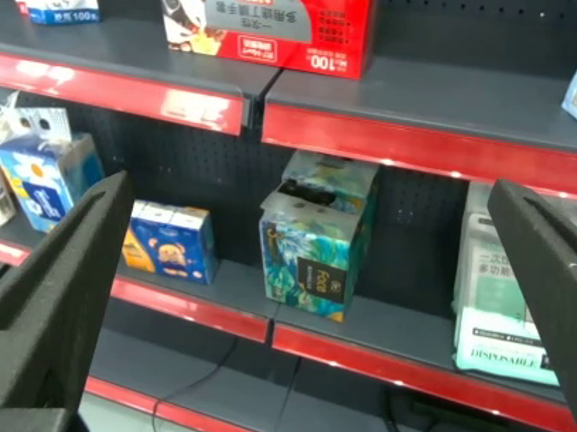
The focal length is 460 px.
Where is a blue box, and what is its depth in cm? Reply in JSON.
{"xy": [51, 167], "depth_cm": 71.1}
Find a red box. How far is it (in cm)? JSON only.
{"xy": [272, 7], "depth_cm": 47.5}
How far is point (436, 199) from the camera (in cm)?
82.0
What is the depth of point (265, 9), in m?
0.479
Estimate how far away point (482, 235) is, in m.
0.690
